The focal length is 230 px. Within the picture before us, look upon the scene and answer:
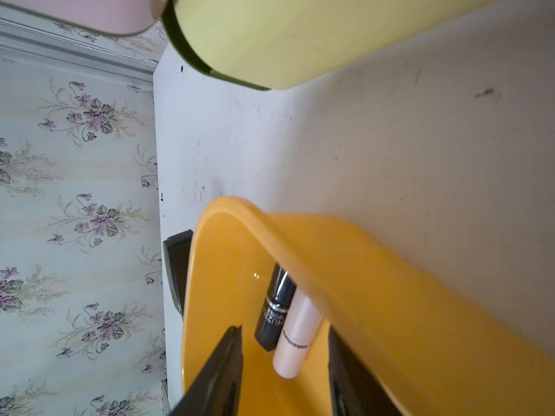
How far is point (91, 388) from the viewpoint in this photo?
21.32 inches

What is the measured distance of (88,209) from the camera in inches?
20.23

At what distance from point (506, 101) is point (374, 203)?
54 mm

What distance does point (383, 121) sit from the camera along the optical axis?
0.334 ft

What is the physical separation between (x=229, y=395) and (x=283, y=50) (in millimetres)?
113

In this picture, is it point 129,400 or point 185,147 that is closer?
point 185,147

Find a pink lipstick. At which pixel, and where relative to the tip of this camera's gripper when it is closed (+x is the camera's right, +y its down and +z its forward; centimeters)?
(297, 335), offset (0.9, 1.6, 3.6)

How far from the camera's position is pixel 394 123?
3.88 inches

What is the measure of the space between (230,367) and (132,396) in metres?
0.733

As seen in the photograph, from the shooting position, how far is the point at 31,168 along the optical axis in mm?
459

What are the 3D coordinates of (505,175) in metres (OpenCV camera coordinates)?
(0.071, -0.010, 0.072)

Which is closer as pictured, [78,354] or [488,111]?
[488,111]

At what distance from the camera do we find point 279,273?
0.138m

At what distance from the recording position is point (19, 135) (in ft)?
1.462

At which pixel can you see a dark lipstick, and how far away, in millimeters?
[274,309], 142 millimeters

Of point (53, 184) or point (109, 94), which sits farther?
point (109, 94)

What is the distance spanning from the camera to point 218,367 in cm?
7.2

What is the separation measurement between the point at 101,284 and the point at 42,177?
0.784ft

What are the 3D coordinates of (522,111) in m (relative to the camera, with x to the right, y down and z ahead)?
(0.073, -0.027, 0.068)
